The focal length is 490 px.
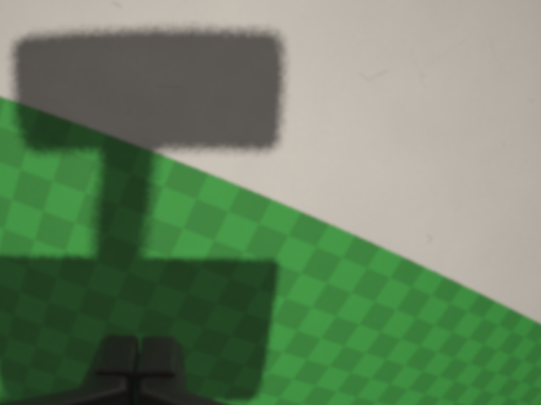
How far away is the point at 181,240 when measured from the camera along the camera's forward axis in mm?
156

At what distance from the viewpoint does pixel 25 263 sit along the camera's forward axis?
148 millimetres

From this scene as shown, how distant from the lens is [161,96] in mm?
138

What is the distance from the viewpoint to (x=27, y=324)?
0.514ft

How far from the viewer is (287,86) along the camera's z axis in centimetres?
14.4

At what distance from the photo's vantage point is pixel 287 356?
0.18m

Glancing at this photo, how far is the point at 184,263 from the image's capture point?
0.16 m

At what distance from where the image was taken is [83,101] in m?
0.13
